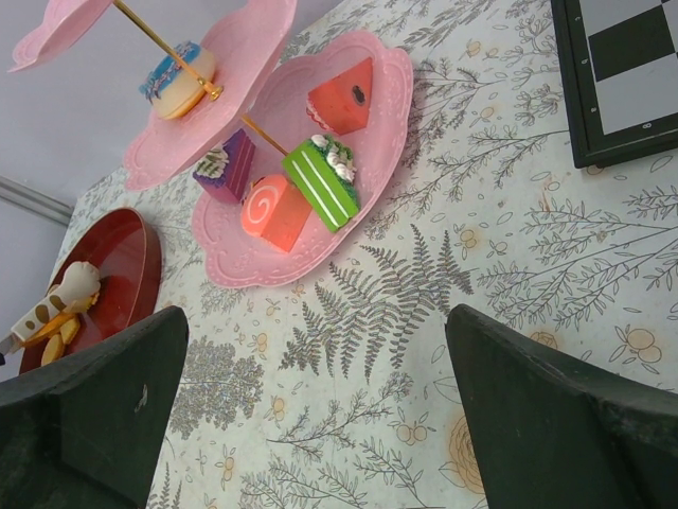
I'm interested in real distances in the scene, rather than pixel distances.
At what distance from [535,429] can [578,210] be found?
196 millimetres

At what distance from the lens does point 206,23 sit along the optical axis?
1.766 ft

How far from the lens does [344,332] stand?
0.320 metres

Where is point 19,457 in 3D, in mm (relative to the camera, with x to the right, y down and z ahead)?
(-47, 30, 65)

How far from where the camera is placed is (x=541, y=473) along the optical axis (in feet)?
0.291

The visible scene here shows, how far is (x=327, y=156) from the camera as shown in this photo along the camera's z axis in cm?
35.0

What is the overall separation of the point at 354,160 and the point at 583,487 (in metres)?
0.327

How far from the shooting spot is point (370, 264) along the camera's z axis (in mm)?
331

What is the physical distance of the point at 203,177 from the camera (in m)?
0.453

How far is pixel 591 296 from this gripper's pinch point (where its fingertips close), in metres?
0.158

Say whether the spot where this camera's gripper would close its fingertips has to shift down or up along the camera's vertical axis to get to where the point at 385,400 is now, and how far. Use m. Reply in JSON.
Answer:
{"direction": "down", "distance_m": 0.069}

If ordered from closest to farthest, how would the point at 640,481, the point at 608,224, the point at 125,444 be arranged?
the point at 640,481
the point at 125,444
the point at 608,224

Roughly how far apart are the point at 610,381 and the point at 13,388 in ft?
0.361

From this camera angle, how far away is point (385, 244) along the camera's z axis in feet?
1.083

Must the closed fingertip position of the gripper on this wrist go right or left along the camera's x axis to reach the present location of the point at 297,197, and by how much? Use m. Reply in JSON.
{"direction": "left", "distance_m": 0.027}

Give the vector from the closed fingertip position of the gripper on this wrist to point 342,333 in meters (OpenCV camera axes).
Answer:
(0.010, 0.035, 0.172)

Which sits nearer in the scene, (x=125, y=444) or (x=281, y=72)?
(x=125, y=444)

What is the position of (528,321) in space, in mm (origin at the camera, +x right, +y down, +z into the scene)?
(100, 36, 247)

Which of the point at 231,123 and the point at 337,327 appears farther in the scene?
the point at 337,327

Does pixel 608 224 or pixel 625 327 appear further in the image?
pixel 608 224

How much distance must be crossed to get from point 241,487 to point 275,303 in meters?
0.139

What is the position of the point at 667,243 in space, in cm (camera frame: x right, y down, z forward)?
(15.6, -0.5, 22.2)

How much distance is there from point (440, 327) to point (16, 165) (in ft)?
2.653

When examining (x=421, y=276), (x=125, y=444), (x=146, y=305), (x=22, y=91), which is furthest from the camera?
(x=22, y=91)

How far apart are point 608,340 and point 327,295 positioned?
18.4 centimetres

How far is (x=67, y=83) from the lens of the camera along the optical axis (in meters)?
0.609

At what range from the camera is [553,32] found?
0.314m
